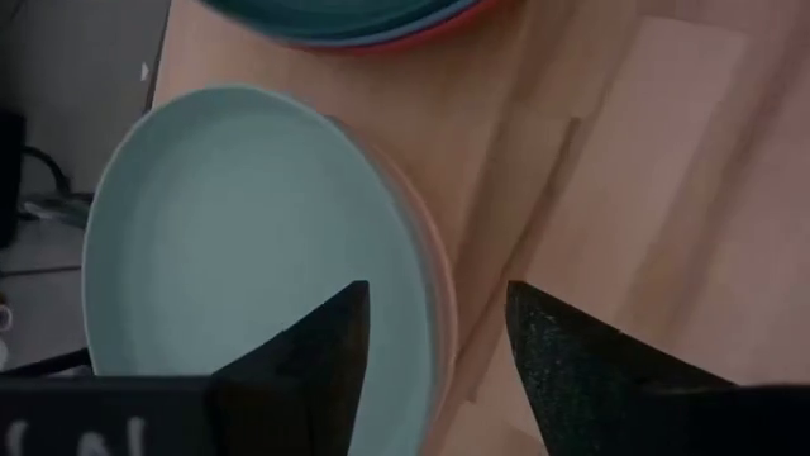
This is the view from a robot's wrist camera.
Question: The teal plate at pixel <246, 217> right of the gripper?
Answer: Nope

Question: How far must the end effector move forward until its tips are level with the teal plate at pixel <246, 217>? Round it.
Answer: About 8 cm

